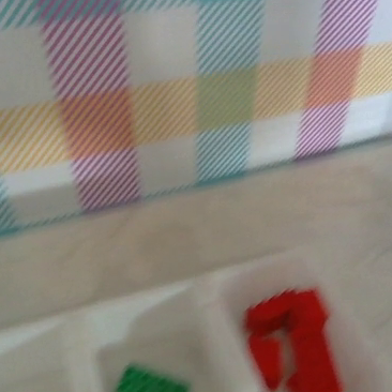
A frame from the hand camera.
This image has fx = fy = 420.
the red legos at (296,349) left or right of hand - Right
the green legos at (152,389) depth along approach from the jaw tips - 19.9 centimeters
the green legos at (152,389) left-right relation to gripper - Left
the green legos at (152,389) up/down offset (gripper frame) - Down: 25.5 centimeters
